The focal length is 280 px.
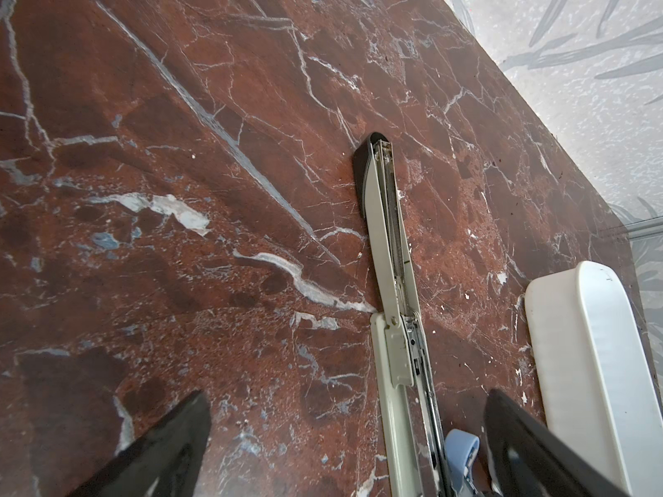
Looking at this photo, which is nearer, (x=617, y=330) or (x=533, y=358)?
(x=533, y=358)

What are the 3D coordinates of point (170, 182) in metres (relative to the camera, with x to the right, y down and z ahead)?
(-0.094, -0.036, 0.168)

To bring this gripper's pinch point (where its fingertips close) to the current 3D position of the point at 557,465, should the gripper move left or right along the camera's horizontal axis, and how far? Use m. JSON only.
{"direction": "right", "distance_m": 0.046}

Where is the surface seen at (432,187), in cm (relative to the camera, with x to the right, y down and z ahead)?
(11.0, -6.1, 29.6)

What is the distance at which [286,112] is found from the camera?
222 millimetres

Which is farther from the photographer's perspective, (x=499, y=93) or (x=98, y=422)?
(x=499, y=93)

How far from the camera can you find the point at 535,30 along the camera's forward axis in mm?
448

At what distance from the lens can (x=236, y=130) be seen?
0.197 meters

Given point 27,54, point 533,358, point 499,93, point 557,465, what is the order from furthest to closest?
point 499,93, point 533,358, point 27,54, point 557,465

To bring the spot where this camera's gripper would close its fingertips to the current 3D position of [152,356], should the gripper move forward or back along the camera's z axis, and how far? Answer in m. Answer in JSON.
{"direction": "forward", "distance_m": 0.052}

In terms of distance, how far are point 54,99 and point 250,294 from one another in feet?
0.447

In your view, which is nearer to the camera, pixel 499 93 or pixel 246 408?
pixel 246 408

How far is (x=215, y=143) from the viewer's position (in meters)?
0.187

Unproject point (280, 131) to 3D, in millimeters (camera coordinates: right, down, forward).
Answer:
(-38, -84, 215)

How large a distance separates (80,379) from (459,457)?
0.707 feet

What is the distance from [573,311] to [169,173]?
377 mm

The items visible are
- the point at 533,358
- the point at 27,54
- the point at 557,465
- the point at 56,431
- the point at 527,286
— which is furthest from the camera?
the point at 527,286

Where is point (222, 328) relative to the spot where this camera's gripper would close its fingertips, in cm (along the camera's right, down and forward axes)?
(-6.6, -0.8, 7.0)

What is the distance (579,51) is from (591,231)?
31.1 cm

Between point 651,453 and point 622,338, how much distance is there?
12.3 centimetres

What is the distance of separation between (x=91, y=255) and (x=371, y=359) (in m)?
0.178

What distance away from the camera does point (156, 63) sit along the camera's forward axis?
7.07 inches

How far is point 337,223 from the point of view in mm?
222

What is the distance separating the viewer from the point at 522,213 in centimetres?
39.3

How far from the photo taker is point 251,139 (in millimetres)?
201

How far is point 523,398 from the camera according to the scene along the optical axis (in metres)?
0.294

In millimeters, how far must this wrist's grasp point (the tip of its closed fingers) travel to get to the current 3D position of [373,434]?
128
